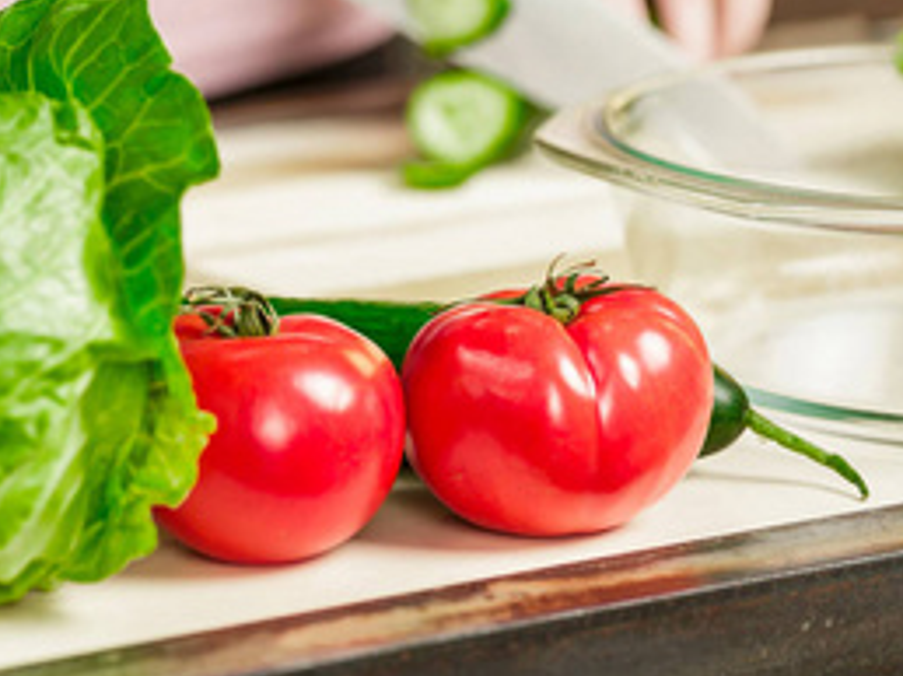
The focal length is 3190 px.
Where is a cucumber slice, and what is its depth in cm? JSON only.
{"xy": [467, 120], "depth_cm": 130.9}
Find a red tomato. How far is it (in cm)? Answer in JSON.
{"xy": [558, 411], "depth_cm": 81.5}
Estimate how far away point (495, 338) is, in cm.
82.7
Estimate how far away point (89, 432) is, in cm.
77.6
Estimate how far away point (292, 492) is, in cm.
80.5
